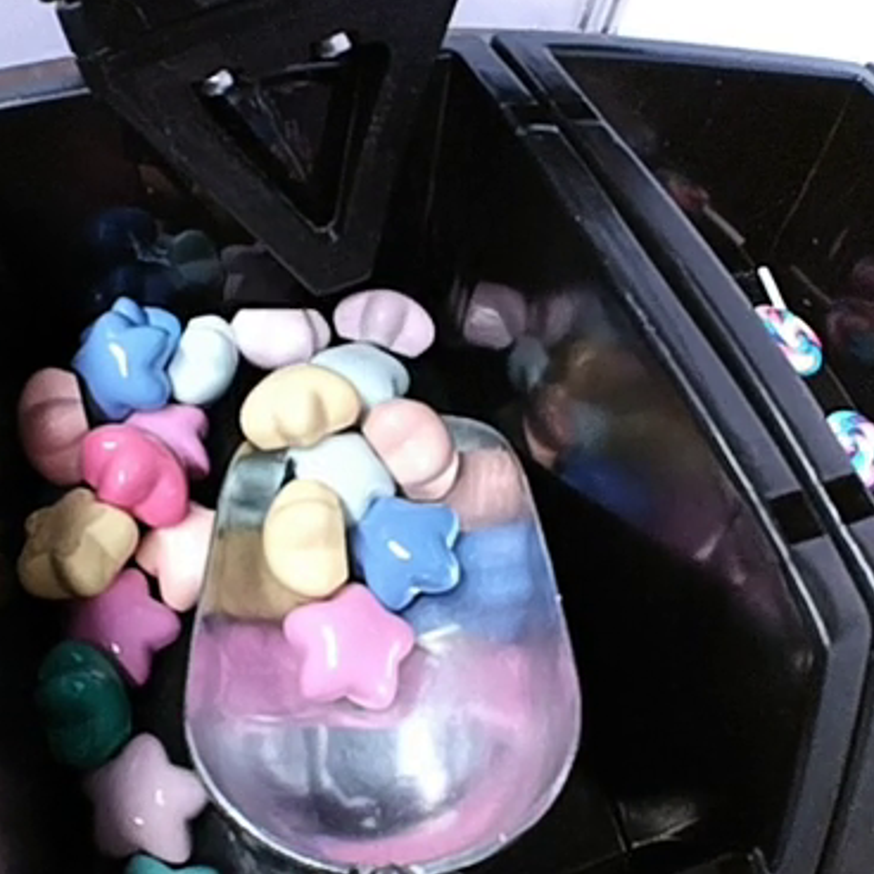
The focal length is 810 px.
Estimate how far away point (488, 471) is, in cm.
14.9
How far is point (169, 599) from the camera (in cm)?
15.5
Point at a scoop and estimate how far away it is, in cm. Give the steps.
Pixel: (390, 799)
Edge pixels: (188, 733), (578, 733)
Size in the image = 578 − 188 = 390 px
Physical size ≈ 5.3 cm
Distance from the camera = focal length × physical size ÷ size in the image = 810 × 5.3 ÷ 390 = 11.0 cm
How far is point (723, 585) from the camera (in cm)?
11.0
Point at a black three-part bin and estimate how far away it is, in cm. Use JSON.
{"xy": [606, 188], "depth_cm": 13.7}
